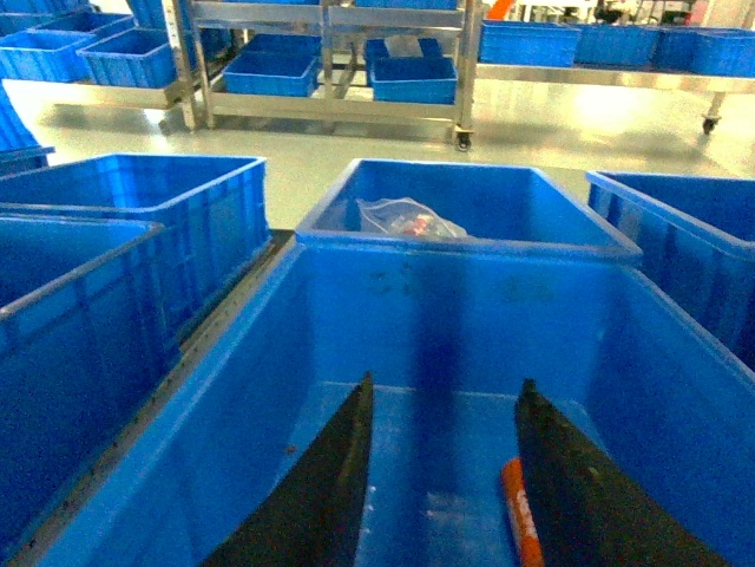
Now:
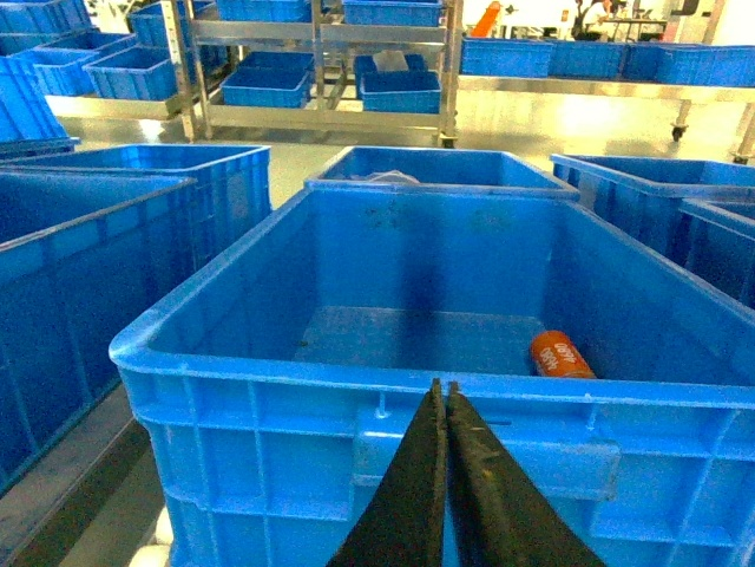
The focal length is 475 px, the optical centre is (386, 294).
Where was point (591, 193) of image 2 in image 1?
[636, 226]
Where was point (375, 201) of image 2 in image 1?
[383, 262]
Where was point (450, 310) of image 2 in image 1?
[473, 390]
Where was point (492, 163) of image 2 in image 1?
[518, 181]
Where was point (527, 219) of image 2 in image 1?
[575, 288]
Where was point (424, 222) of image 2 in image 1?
[444, 288]
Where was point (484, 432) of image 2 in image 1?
on the gripper
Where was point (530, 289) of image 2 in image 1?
[573, 370]
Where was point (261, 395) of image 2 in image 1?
out of view
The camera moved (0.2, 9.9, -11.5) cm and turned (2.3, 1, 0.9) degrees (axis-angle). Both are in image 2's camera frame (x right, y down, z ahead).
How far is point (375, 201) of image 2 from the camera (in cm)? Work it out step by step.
Same point in image 1: (383, 262)
Lens distortion: small
With the camera's turn undone = (383, 262) rotated by (-2.3, -1, -0.9) degrees = (374, 281)
Disparity in y = 281 - 201 = 80 px
Pixels from centre = 281 - 294 = -13 px
Depth = (focal length × move down - pixels from centre × move ahead) / disparity = (475 × 9.9 - (-13) × (-11.5)) / 80 = (4702.5 - 149.5) / 80 = 4553 / 80 = 56.9 cm
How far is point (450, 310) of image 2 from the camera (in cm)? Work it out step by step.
Same point in image 1: (473, 390)
Lens distortion: small
With the camera's turn undone = (473, 390) rotated by (-2.3, -1, -0.9) degrees = (467, 408)
Disparity in y = 408 - 310 = 98 px
Pixels from centre = 408 - 294 = 114 px
Depth = (focal length × move down - pixels from centre × move ahead) / disparity = (475 × 9.9 - 114 × (-11.5)) / 98 = (4702.5 - (-1311)) / 98 = 6013.5 / 98 = 61.4 cm
